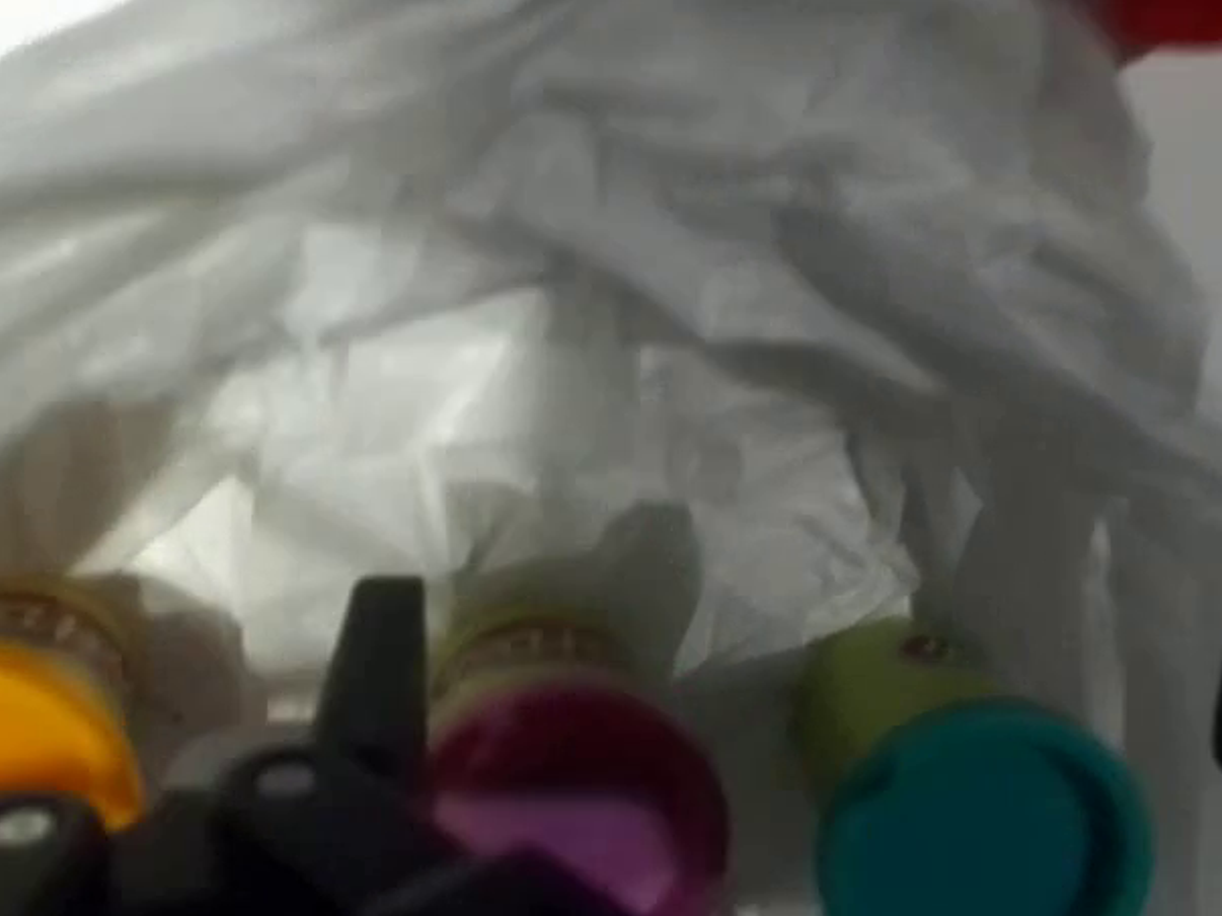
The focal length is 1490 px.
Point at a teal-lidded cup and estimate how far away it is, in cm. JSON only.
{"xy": [989, 835], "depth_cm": 22.9}
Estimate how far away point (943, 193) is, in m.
0.20
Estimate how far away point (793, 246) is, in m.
0.21
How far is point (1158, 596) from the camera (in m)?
0.23
